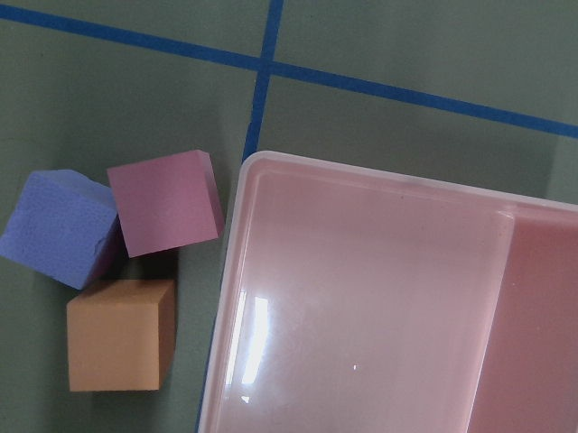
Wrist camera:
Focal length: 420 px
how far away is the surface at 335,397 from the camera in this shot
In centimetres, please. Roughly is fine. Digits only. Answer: 36
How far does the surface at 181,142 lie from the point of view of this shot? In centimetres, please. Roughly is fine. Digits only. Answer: 32
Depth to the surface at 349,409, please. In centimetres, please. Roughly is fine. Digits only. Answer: 36
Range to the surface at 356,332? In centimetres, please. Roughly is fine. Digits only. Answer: 35
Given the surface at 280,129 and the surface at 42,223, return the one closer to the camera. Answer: surface at 42,223
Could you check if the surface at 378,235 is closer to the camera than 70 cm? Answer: yes
